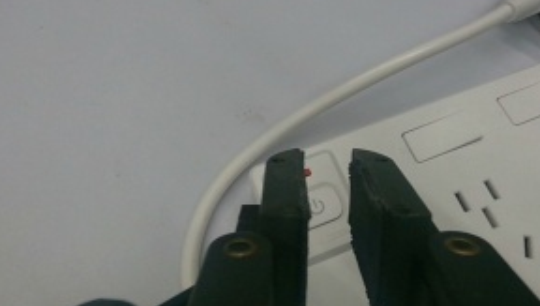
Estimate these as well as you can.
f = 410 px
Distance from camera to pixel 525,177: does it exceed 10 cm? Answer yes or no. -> Yes.
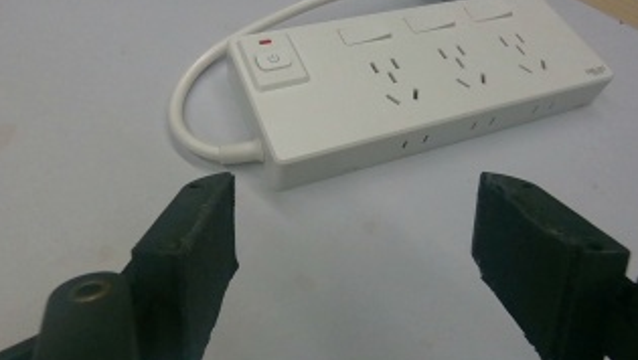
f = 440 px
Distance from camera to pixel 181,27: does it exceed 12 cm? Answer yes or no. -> Yes.
